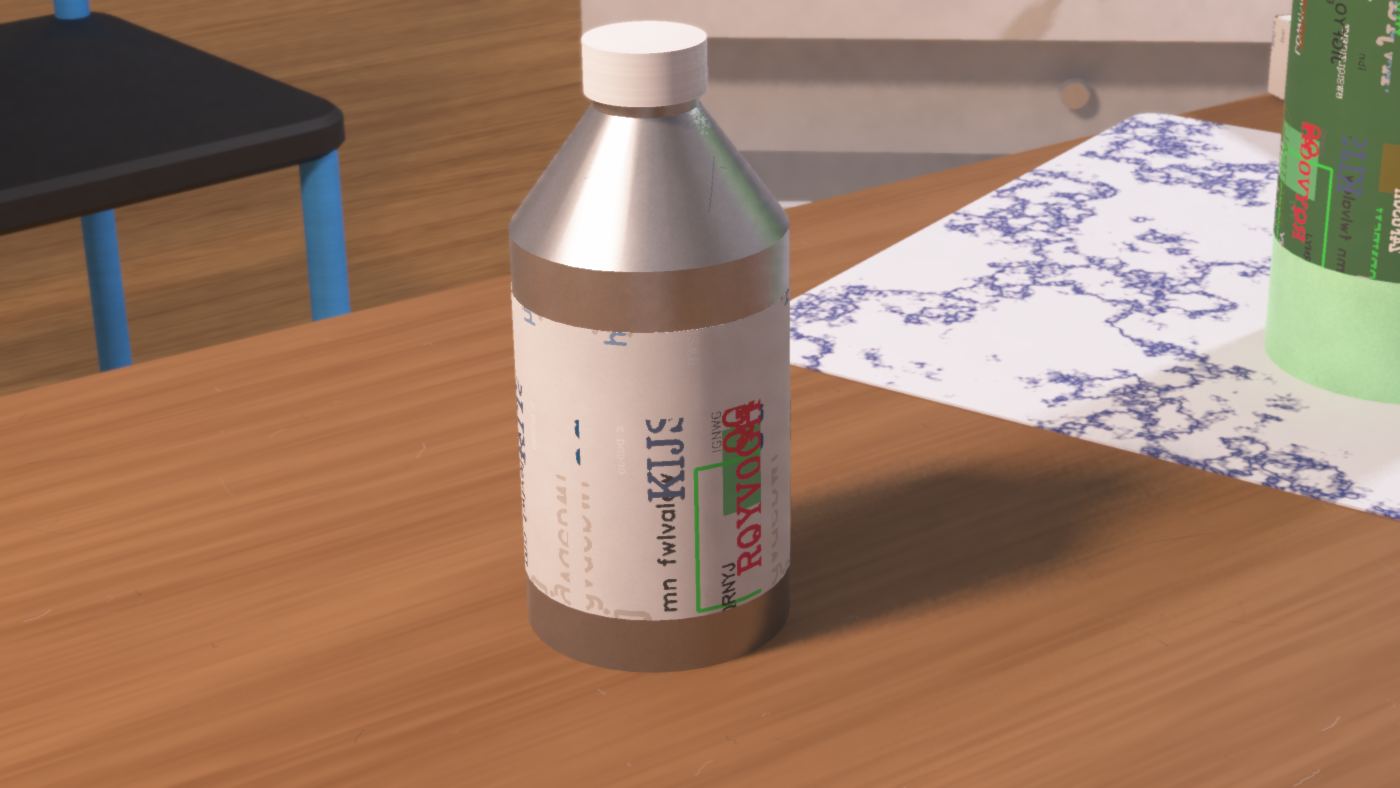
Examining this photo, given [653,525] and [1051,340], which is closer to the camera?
[653,525]

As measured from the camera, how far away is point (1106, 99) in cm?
212.2

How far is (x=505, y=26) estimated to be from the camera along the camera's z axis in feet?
12.18

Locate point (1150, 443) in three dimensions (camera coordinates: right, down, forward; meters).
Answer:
(0.136, 0.015, 0.718)

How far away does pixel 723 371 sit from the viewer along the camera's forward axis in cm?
57.0

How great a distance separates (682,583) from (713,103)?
62.98 inches

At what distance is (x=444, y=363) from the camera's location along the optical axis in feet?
2.58

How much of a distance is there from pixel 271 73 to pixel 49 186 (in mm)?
1977

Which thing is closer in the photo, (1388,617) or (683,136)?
(683,136)

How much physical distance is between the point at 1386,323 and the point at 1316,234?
35mm

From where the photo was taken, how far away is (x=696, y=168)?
56.4 centimetres

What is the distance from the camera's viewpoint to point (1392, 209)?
719 mm

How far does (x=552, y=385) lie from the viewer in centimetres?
57.7

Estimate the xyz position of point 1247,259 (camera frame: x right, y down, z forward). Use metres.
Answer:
(0.199, -0.049, 0.863)

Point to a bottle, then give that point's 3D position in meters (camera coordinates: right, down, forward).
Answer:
[652, 372], at (-0.011, -0.005, 0.565)

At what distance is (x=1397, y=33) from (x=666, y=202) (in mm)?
262

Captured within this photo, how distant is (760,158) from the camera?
92.50 inches

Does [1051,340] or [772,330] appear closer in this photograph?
[772,330]
